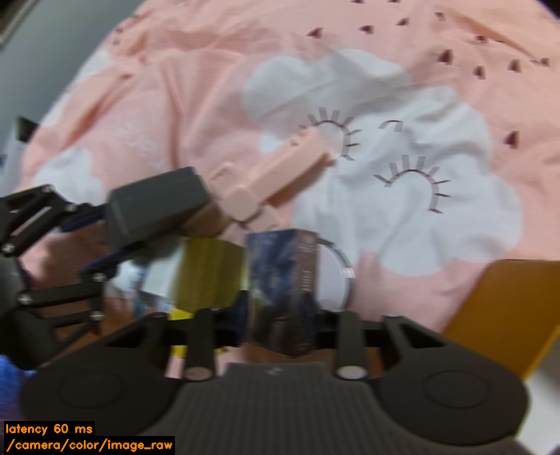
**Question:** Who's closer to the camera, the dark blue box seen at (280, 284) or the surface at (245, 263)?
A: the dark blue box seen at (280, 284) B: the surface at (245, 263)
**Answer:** A: the dark blue box seen at (280, 284)

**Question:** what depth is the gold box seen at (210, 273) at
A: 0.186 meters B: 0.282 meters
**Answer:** A: 0.186 meters

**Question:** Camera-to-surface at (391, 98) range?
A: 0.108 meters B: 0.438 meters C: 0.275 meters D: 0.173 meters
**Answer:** D: 0.173 meters

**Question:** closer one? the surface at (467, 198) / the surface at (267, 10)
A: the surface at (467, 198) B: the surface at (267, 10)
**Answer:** A: the surface at (467, 198)

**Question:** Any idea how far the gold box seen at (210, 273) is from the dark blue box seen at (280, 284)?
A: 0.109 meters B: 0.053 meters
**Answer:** B: 0.053 meters

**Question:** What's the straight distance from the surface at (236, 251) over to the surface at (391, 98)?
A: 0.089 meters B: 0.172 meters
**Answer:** B: 0.172 meters

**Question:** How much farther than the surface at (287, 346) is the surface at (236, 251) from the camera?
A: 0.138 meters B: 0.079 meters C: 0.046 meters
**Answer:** C: 0.046 meters

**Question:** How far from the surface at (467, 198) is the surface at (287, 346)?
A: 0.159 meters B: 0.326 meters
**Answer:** A: 0.159 meters

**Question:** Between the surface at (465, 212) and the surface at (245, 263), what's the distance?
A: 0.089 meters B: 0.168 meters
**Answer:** B: 0.168 meters

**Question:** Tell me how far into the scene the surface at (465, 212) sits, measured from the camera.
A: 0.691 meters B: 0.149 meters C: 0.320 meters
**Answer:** B: 0.149 meters

